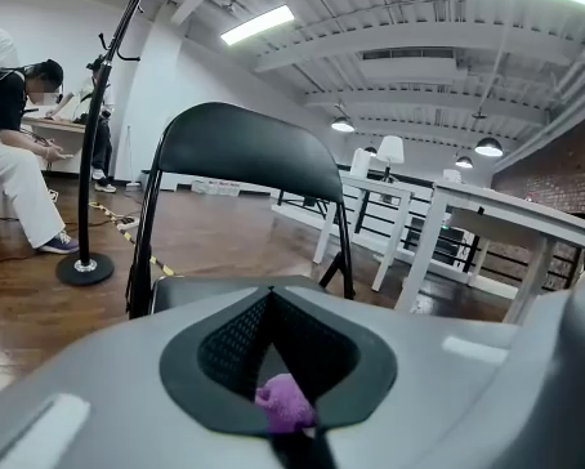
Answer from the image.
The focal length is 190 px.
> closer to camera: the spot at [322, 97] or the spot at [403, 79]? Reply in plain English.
The spot at [403, 79] is closest.
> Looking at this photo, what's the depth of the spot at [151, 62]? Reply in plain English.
Looks like 1.56 meters.
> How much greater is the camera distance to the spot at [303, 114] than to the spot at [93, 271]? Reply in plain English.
My estimate is 3.65 meters.
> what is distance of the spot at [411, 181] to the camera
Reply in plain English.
The depth is 2.16 meters.
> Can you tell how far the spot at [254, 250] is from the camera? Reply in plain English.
Its depth is about 1.56 meters.
